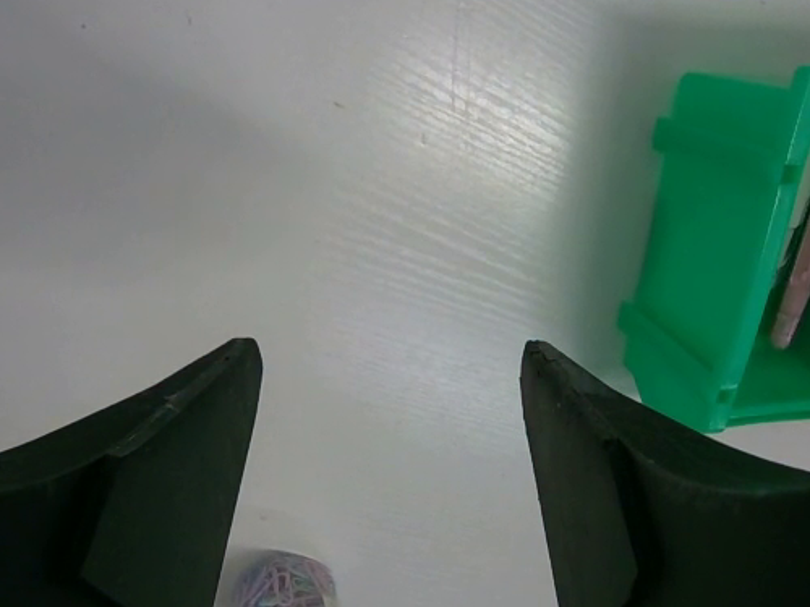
the green bin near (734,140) depth along approach from the fingertips (cm): 10.1
sideways offset of the green bin from fingertips (cm; use signs: + is right): 12.2
